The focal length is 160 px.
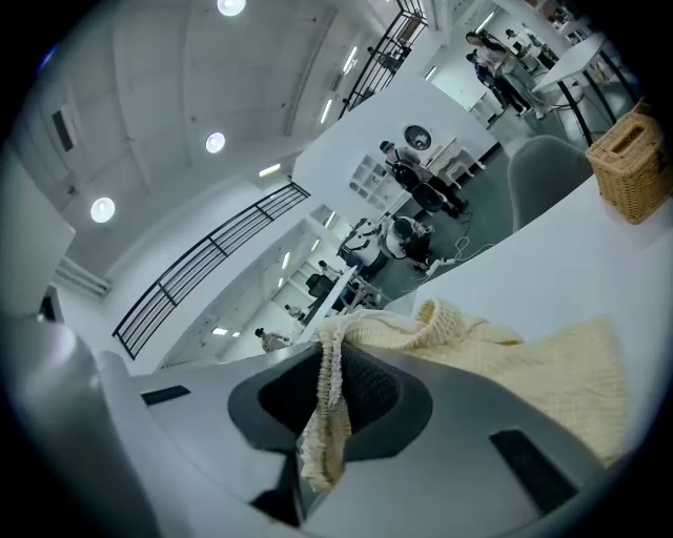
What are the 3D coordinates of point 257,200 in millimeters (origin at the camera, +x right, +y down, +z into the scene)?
(-2227, -1824, 3987)

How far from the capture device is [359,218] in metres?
4.29

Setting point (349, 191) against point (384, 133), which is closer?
point (384, 133)

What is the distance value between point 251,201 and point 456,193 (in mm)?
4898

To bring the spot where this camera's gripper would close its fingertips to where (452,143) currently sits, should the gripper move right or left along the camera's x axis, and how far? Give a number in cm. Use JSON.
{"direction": "right", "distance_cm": 216.0}

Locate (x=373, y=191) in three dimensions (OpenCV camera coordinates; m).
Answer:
(0.887, -1.771, 3.565)

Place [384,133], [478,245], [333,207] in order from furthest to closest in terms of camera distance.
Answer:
1. [333,207]
2. [384,133]
3. [478,245]

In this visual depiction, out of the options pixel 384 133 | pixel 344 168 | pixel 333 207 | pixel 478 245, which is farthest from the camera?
pixel 333 207

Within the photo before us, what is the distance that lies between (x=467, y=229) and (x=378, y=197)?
2.38 meters

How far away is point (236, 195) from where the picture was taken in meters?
3.76

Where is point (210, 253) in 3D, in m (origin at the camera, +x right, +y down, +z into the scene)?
(-2.735, -0.252, 2.917)

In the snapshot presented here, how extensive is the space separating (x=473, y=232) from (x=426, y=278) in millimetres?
804

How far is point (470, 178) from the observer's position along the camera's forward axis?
2265 mm

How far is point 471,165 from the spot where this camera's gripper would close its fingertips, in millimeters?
3621

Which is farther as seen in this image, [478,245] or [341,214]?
[341,214]

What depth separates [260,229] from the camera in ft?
11.47

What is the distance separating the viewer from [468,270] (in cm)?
38.3

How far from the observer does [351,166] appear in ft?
11.28

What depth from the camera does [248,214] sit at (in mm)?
3727

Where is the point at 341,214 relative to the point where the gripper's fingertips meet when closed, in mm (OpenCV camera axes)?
(135, -1545, 4454)

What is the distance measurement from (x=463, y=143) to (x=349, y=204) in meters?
2.97

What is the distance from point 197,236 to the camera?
2.90 meters

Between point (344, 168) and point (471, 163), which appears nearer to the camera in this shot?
point (471, 163)

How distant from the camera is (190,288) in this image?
2411 mm

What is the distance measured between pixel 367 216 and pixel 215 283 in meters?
3.90

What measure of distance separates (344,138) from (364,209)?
71.60 inches
